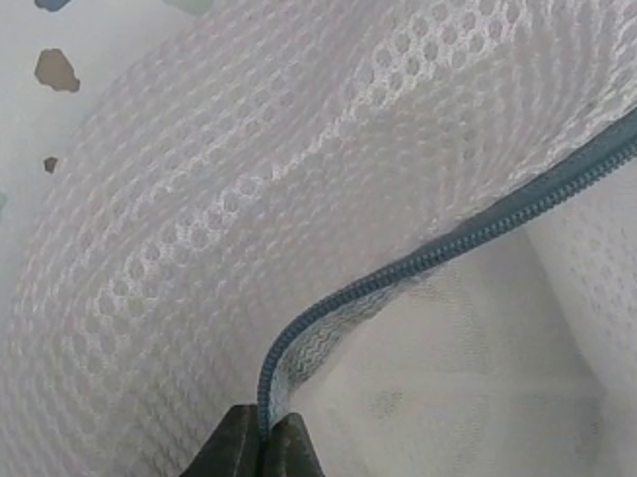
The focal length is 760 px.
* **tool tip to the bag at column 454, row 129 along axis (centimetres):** 3
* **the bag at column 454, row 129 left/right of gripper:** right
